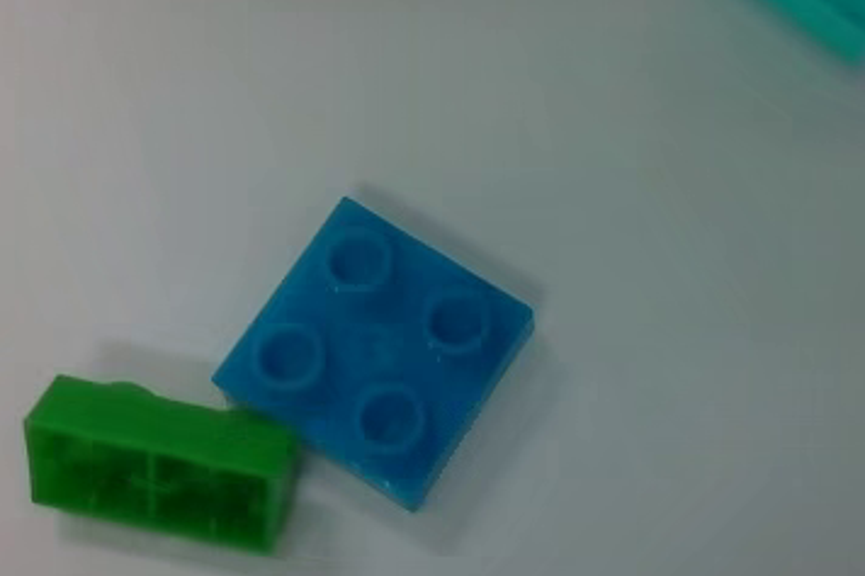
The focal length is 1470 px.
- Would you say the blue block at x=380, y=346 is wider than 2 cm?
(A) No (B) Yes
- (B)
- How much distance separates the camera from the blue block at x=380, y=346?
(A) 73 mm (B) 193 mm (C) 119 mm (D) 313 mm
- (B)
